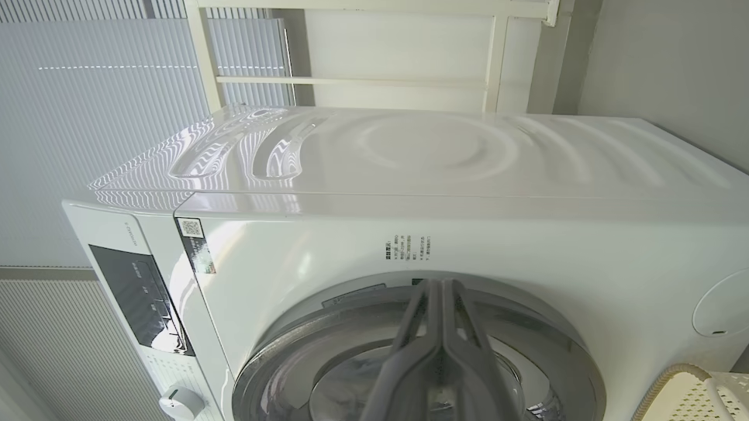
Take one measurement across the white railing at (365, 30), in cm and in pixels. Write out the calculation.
True size ≈ 78.4 cm
Edge pixels: (190, 30), (507, 30)
Size in pixels = 507 - 190 = 317 px
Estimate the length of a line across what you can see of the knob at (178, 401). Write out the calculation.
True size ≈ 5.2 cm
Edge pixels: (166, 391), (196, 415)
Size in pixels = sqrt((196 - 166)^2 + (415 - 391)^2) = 38 px
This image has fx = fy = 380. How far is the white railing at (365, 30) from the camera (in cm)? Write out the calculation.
Distance from the camera = focal length * true size / size in pixels = 380 * 78.4 / 317 = 94.0 cm
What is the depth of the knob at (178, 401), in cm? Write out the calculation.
Distance from the camera = focal length * true size / size in pixels = 380 * 5.2 / 38 = 52.0 cm
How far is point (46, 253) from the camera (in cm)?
130.6
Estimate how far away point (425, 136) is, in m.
0.57
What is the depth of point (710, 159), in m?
0.53
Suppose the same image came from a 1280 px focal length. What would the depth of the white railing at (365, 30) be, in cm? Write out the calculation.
Distance from the camera = focal length * true size / size in pixels = 1280 * 78.4 / 317 = 316.6 cm
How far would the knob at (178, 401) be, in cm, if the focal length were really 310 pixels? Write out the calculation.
Distance from the camera = focal length * true size / size in pixels = 310 * 5.2 / 38 = 42.4 cm
